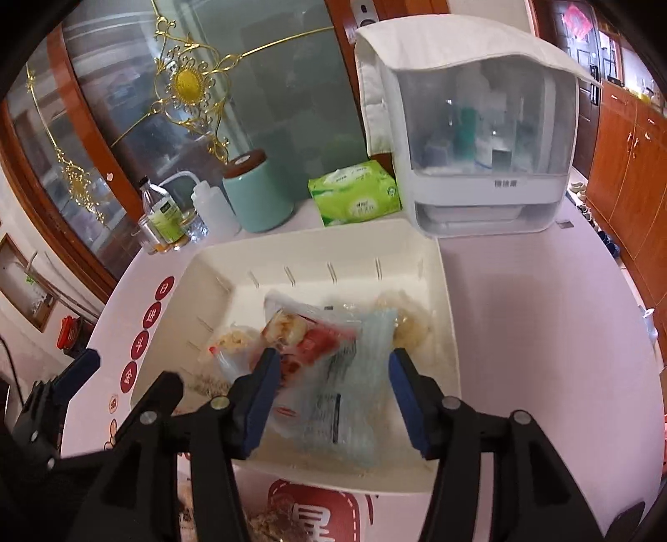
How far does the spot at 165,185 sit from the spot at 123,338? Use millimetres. Roughly 358 mm
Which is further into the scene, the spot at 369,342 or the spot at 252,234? The spot at 252,234
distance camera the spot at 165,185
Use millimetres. Roughly 468 mm
